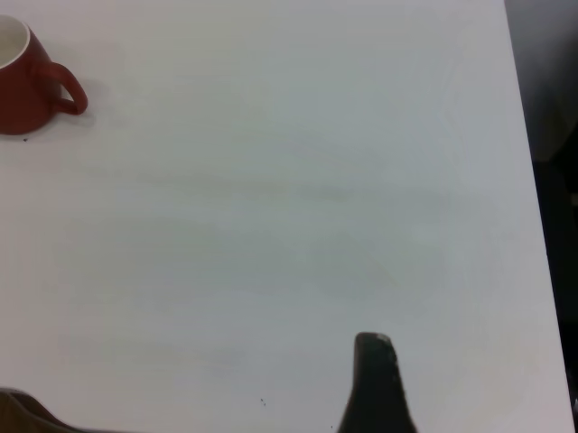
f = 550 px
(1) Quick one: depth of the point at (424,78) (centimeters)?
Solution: 61.8
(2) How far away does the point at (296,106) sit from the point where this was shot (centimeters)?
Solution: 59.3
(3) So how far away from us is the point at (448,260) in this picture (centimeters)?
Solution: 51.1
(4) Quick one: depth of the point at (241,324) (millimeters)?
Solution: 474
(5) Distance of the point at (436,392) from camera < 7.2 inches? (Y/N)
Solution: N.
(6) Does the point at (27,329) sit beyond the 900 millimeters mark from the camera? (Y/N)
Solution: N.
